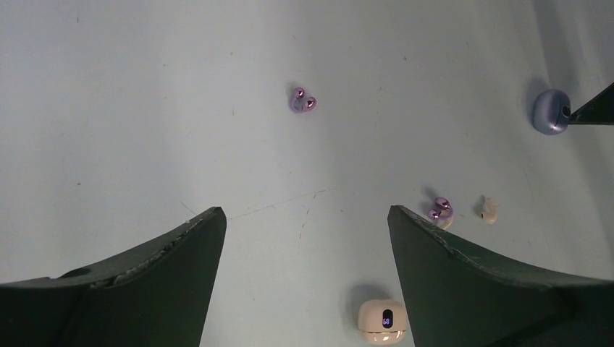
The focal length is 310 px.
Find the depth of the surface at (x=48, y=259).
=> ~27.8 centimeters.
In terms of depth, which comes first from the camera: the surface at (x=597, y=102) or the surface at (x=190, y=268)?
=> The surface at (x=190, y=268).
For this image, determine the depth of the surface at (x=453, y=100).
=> ~40.8 centimeters.
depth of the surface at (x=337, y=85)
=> ~37.0 centimeters.
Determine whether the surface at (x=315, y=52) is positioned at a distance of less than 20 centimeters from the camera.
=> No.
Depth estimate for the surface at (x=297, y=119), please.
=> ~35.2 centimeters.
